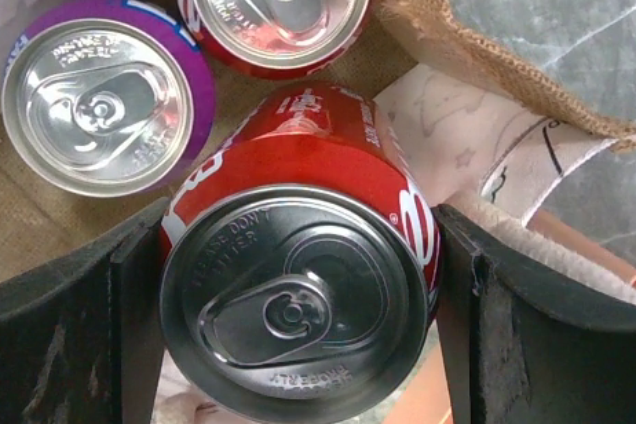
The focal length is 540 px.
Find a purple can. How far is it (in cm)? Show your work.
Position in the image: (108, 86)
Edge pixels: (3, 97), (214, 97)
Size in the image = 214 - 3 = 211 px
Physical size ≈ 6.0 cm
Distance from the camera = focal length × physical size / size in the image = 540 × 6.0 / 211 = 15.4 cm
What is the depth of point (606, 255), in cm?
27.9
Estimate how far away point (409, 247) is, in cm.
10.5
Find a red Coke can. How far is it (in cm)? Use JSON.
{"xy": [298, 293], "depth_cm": 10.4}
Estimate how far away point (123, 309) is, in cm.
9.1
